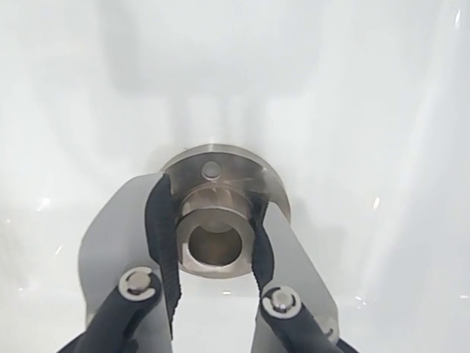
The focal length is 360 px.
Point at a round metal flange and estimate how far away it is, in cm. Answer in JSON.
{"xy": [218, 183], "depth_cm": 13.1}
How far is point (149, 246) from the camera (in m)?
0.105
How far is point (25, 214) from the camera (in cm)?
15.0
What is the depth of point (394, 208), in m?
0.140
